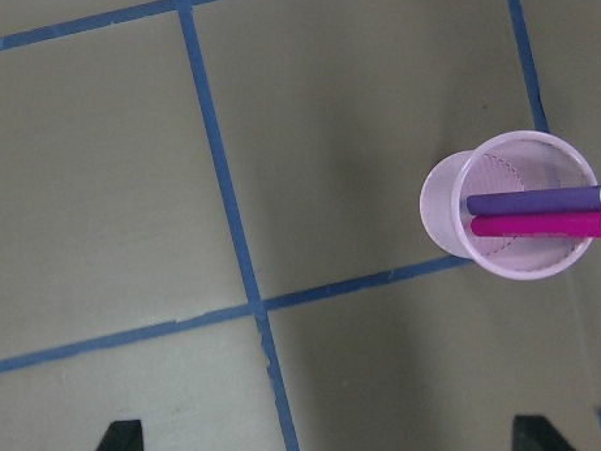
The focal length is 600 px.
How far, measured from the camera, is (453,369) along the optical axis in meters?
0.474

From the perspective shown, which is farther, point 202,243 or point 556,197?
point 202,243

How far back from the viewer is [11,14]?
44.9cm

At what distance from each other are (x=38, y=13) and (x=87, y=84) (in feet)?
0.214

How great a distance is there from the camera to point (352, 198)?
466mm

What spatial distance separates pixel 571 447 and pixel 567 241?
0.942 ft

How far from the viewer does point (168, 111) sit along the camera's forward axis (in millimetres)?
457

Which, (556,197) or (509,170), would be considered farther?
(509,170)

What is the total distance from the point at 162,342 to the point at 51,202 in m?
0.137

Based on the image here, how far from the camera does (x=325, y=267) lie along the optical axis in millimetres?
467

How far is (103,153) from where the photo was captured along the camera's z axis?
0.456m

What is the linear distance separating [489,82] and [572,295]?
0.176 m

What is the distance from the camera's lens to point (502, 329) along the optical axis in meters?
0.474

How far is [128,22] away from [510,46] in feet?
0.958

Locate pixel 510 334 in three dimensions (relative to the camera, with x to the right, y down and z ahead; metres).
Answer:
(0.162, 0.084, 0.475)

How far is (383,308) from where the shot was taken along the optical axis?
0.470 metres

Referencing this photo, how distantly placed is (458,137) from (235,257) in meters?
0.194

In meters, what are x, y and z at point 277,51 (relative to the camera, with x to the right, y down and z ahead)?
(-0.018, -0.133, 0.459)

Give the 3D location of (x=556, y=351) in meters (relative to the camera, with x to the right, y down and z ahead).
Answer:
(0.197, 0.097, 0.477)

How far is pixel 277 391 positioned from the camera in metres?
0.469
